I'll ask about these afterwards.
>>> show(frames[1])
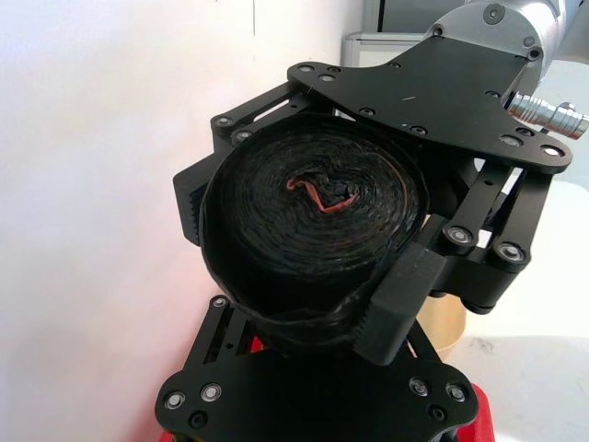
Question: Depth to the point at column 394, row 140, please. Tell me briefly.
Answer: Estimated at 11 centimetres.

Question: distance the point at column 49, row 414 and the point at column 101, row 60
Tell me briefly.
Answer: Straight line: 23 centimetres.

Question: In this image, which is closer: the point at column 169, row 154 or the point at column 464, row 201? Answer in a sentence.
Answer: The point at column 464, row 201 is closer to the camera.

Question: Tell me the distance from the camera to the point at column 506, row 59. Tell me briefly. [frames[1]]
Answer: Around 16 centimetres.

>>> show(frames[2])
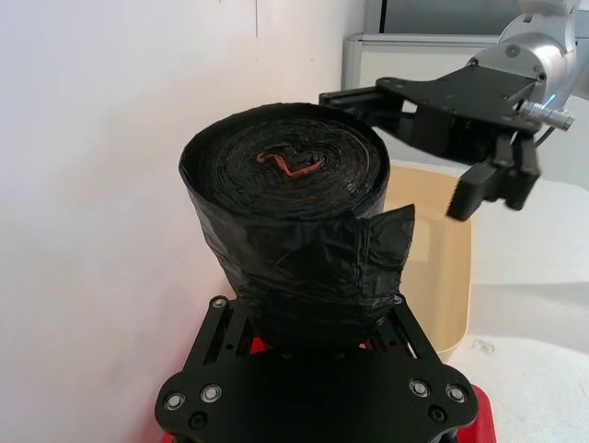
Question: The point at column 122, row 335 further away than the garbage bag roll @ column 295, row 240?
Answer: yes

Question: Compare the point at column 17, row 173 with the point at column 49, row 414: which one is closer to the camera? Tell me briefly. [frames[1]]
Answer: Closer: the point at column 17, row 173

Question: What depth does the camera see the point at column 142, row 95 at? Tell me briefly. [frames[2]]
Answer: Looks like 27 centimetres.

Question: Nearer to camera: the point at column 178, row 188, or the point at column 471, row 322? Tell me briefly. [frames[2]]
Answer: Should be the point at column 178, row 188.

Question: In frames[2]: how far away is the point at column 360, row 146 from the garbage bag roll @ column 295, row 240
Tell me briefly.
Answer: About 4 centimetres apart.

